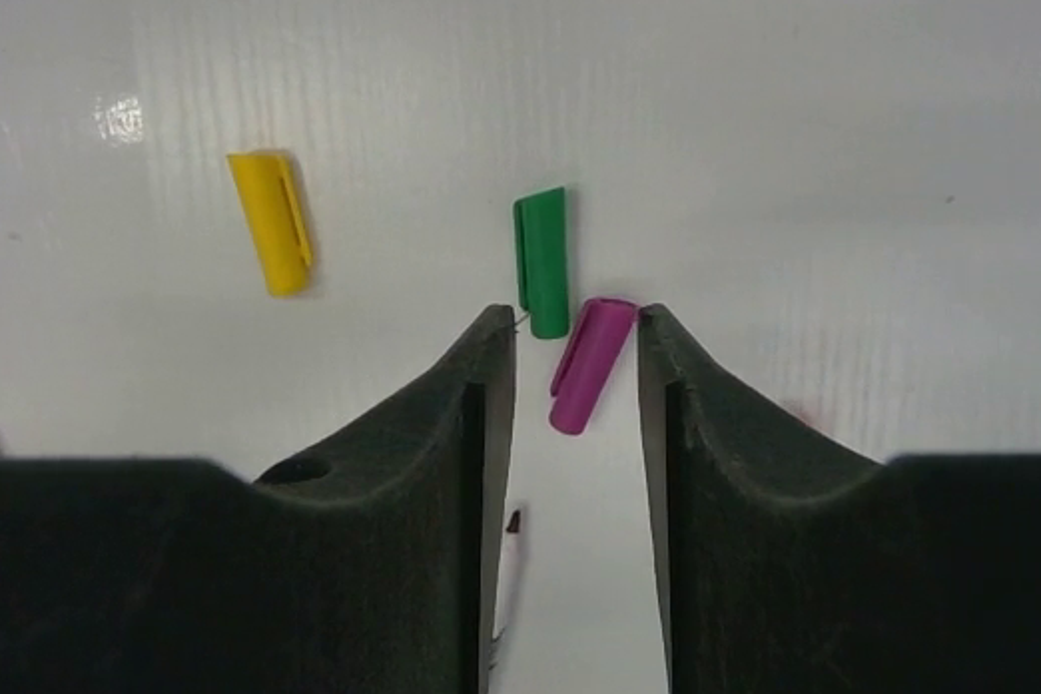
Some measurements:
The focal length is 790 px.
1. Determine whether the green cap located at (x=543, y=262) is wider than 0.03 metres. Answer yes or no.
no
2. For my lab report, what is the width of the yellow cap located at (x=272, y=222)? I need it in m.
0.015 metres
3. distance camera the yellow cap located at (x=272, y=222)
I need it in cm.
21.6 centimetres
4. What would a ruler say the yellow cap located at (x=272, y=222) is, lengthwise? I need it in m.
0.040 metres
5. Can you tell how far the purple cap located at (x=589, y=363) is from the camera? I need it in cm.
21.8 centimetres
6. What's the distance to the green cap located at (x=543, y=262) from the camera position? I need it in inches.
8.3 inches
